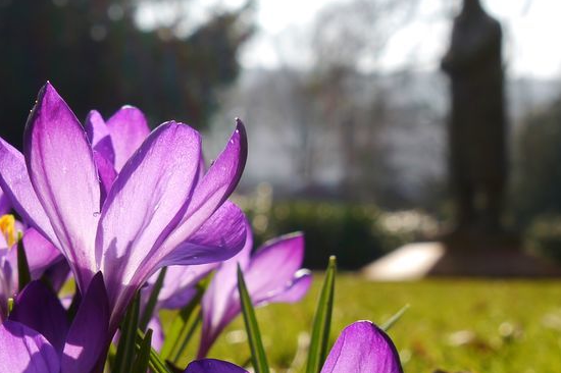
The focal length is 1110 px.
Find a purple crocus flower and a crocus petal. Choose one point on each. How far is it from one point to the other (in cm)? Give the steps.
Purple crocus flower: pixel (122, 198), depth ≈ 23.7 cm
Crocus petal: pixel (65, 180), depth ≈ 23.7 cm
Offset across the image ≈ 1.3 cm
Depth offset = 23.7 - 23.7 = 0.0 cm
Straight-line distance = sqrt(offset across the image^2 + depth offset^2) = sqrt(1.3^2 + 0.0^2) = 1.3 cm
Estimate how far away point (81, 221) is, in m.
0.239
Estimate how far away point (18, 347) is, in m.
0.234
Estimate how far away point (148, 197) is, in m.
0.237
